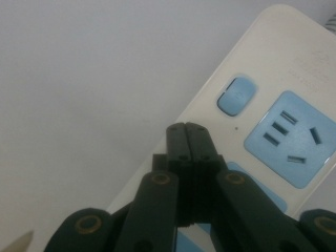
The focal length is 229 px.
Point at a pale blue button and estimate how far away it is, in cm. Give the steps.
Position in the image: (235, 96)
Endpoints: (225, 111), (249, 79)
Apparent span = √((249 - 225)² + (111 - 79)²) = 40 px
Actual span ≈ 1.9 cm
Depth = focal length × actual span / apparent span = 229 × 1.9 / 40 = 10.9 cm
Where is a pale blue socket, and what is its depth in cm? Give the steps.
Position in the image: (295, 138)
Endpoints: (265, 116), (324, 162)
Apparent span = √((324 - 265)² + (162 - 116)²) = 75 px
Actual span ≈ 3.3 cm
Depth = focal length × actual span / apparent span = 229 × 3.3 / 75 = 10.1 cm
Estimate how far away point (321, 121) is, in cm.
10.5
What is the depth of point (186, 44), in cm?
14.5
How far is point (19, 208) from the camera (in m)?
0.153
